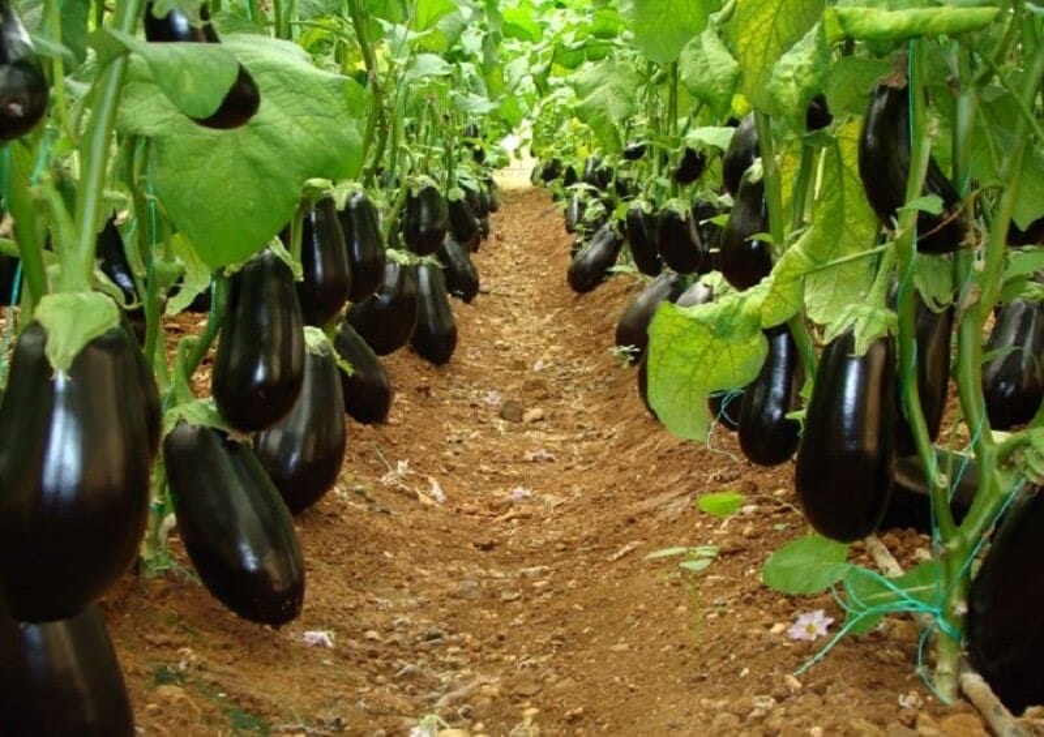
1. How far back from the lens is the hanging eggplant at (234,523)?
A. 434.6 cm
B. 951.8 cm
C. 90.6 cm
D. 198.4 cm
D. 198.4 cm
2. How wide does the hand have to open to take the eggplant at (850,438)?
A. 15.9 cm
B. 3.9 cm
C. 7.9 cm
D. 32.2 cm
C. 7.9 cm
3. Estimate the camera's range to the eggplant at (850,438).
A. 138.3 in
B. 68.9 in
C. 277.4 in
B. 68.9 in
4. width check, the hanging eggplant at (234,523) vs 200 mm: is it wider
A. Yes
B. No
B. No
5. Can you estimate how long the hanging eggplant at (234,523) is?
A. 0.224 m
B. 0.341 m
A. 0.224 m
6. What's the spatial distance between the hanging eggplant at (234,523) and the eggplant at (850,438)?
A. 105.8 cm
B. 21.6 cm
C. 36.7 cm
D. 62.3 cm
D. 62.3 cm
